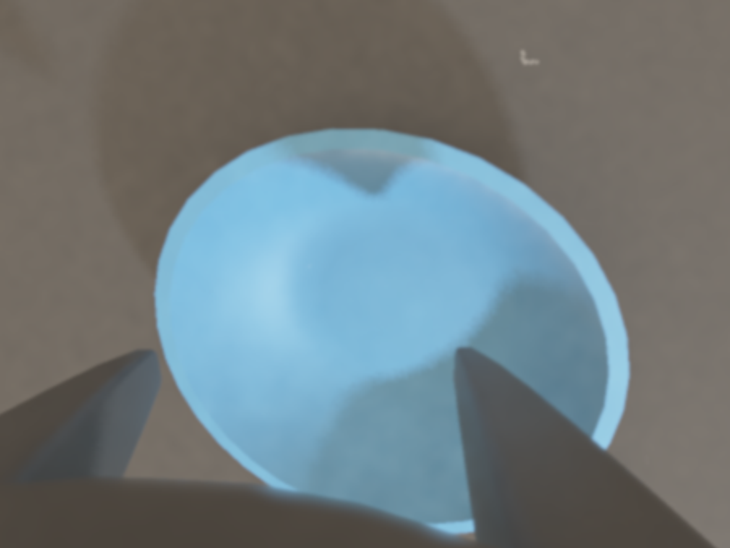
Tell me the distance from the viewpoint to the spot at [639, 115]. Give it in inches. 3.8
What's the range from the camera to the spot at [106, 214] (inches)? 5.4
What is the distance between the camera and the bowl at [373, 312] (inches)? 5.0
